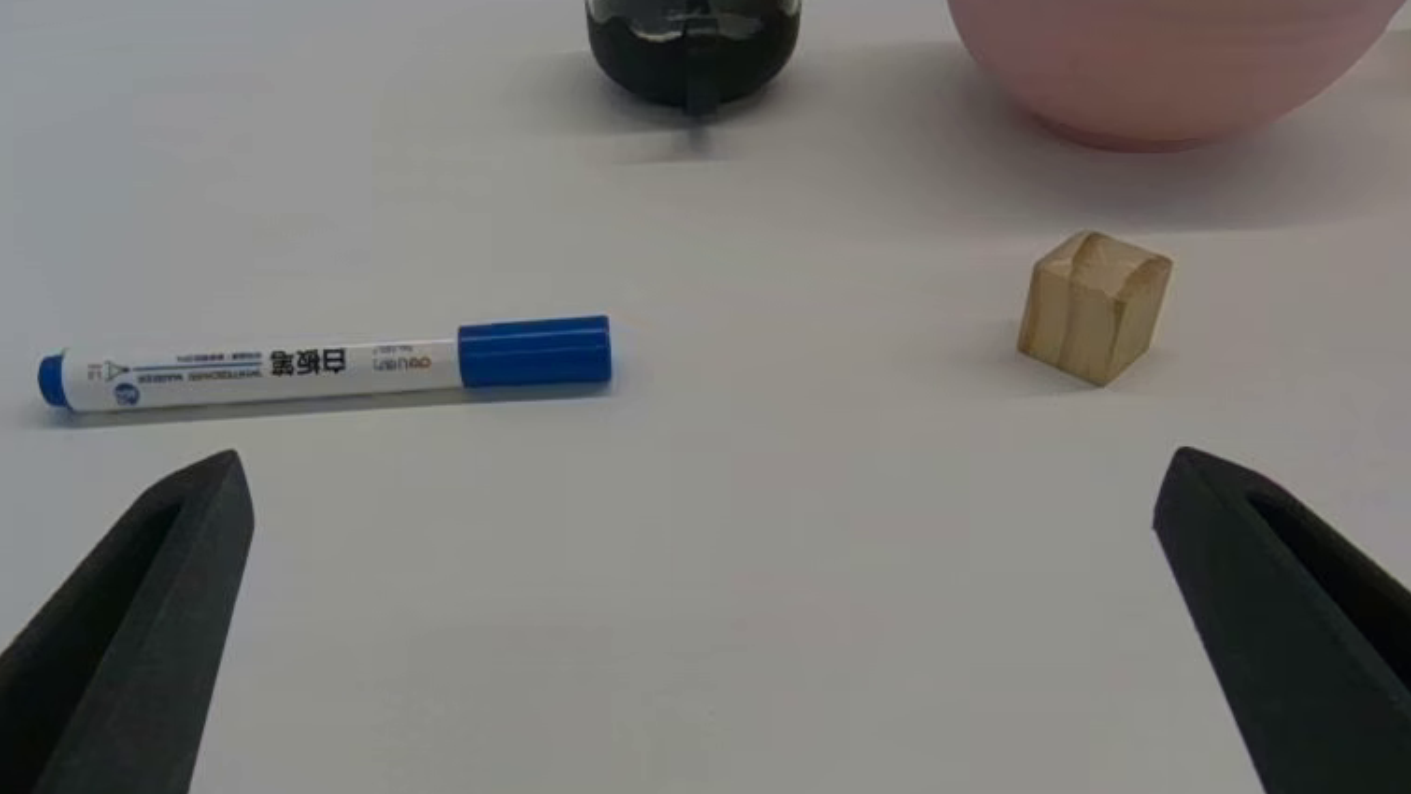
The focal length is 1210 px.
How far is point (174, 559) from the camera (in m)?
0.102
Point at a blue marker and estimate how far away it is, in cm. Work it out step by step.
Position in the image: (507, 352)
Edge pixels: (40, 381), (609, 349)
Size in pixels = √((609 - 40)² + (381 - 349)²) = 570 px
Physical size ≈ 14.3 cm
Depth = focal length × physical size / size in pixels = 1210 × 14.3 / 570 = 30.4 cm
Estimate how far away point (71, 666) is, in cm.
9.1
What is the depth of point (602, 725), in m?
0.226
